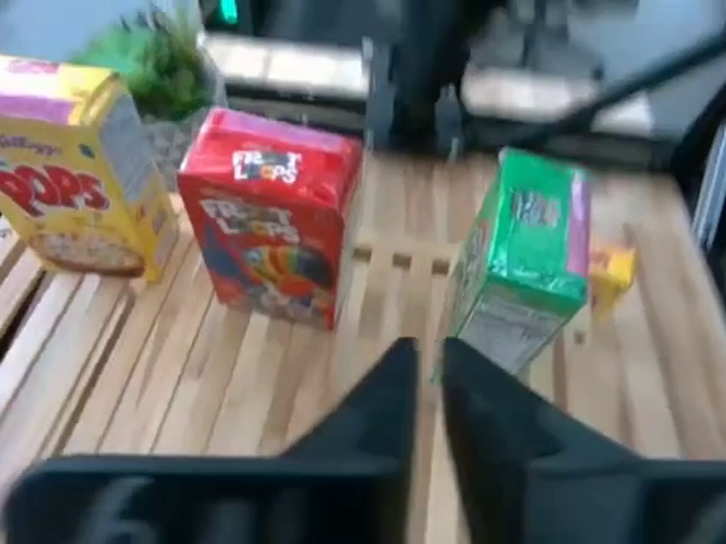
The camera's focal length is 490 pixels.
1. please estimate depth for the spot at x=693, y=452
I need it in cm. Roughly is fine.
44 centimeters.
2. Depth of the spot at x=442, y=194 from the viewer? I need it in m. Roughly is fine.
0.60 meters.
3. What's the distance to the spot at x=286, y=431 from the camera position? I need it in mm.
270 millimeters.
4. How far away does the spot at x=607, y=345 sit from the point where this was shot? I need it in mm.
499 millimeters.
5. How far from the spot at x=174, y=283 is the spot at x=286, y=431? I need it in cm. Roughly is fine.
12 centimeters.
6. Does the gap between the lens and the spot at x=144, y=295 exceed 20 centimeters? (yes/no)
Yes.
